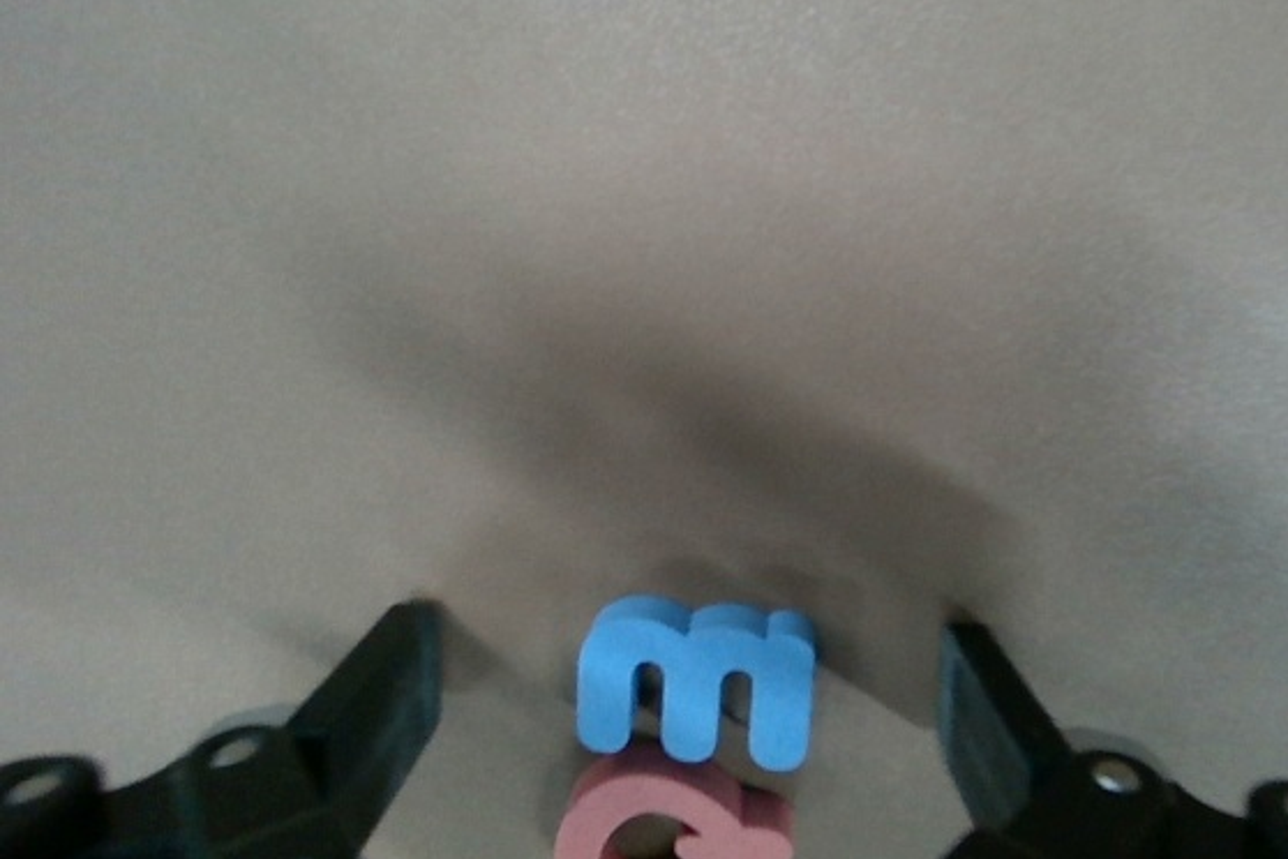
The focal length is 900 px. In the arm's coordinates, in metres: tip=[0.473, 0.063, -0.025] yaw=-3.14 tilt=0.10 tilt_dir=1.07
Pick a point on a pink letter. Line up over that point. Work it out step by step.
Pink letter: at (672, 827)
Going straight down, the gripper lands at: (689, 657)
Error right in the image: about -0.002 m
Error up in the image: about -0.022 m
Image right, in the arm's axes = (cos(yaw), sin(yaw)) = (cos(-3.14), sin(-3.14)) = (-1.000, -0.002)
Image up, in the arm's axes = (-sin(yaw), cos(yaw)) = (0.002, -1.000)
Move = error right * image right + error up * image up = -0.002 * (-1.000, -0.002) + (-0.022) * (0.002, -1.000) = (0.002, 0.022) m
Goal = tip + move = (0.473, 0.063) + (0.002, 0.022) = (0.475, 0.085) m
Distance to move = sqrt(0.002^2 + 0.022^2) = 0.022 m
Lined up before the move (within 0.02 m)? 0.022 >= 0.02, so no
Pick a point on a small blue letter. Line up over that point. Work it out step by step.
Small blue letter: at (698, 682)
Going straight down, the gripper lands at: (689, 657)
Error right in the image: about 0.005 m
Error up in the image: about 0.011 m, ignoring height (the point only appears below the landing spot because of the viewpoint)
Image right, in the arm's axes = (cos(yaw), sin(yaw)) = (cos(-3.14), sin(-3.14)) = (-1.000, -0.002)
Image up, in the arm's axes = (-sin(yaw), cos(yaw)) = (0.002, -1.000)
Move = error right * image right + error up * image up = 0.005 * (-1.000, -0.002) + 0.011 * (0.002, -1.000) = (-0.005, -0.011) m
Goal = tip + move = (0.473, 0.063) + (-0.005, -0.011) = (0.468, 0.052) m
Distance to move = sqrt((-0.005)^2 + (-0.011)^2) = 0.012 m
Lined up before the move (within 0.02 m)? 0.012 < 0.02, so yes
